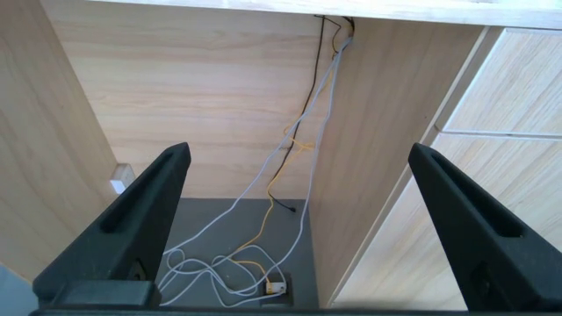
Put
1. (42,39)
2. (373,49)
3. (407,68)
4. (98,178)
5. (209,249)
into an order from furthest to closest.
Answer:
(209,249), (98,178), (42,39), (373,49), (407,68)

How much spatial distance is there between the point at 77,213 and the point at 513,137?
0.980 meters

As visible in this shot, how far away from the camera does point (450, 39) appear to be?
352mm

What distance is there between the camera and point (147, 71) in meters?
0.820

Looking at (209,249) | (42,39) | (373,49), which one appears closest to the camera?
(373,49)

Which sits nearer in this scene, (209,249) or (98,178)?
(98,178)

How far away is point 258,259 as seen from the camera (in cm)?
106.8

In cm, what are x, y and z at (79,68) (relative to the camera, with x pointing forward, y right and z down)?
(81.0, -54.8, -26.4)

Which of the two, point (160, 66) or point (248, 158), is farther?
point (248, 158)

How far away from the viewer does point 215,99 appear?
888mm

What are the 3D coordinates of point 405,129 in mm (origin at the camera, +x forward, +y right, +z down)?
(453, 185, -55)

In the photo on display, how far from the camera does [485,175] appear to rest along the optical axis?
1.361ft

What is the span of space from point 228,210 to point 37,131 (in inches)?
25.86

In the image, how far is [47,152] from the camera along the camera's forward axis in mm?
721

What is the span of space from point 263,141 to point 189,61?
1.127 ft

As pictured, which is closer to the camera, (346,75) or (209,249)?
(346,75)

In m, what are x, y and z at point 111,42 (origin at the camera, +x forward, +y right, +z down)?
(0.761, -0.433, -0.315)

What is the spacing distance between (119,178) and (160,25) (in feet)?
1.741

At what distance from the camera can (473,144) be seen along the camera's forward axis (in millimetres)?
370

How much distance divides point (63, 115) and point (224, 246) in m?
0.636

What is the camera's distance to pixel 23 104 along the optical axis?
655mm

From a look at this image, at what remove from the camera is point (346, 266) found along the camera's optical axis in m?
0.716

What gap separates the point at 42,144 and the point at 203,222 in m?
0.576
